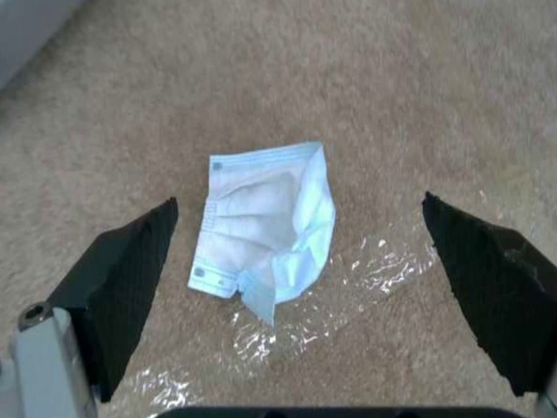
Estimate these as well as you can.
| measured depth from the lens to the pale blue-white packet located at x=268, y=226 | 10 in |
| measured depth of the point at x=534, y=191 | 14 in |
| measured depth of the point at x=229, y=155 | 12 in |
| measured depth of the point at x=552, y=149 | 15 in |
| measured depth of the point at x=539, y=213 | 14 in |
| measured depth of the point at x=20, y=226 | 10 in |
